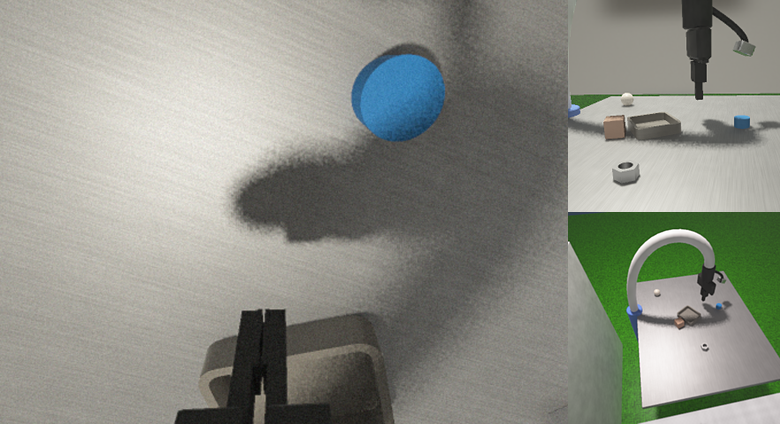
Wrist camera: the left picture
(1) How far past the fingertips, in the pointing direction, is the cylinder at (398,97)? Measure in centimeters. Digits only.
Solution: 3.3
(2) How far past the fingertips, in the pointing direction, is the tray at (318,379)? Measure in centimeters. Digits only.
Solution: 5.2
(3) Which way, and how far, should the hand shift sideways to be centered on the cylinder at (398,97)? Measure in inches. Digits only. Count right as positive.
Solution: 2.1
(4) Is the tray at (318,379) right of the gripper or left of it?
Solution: right
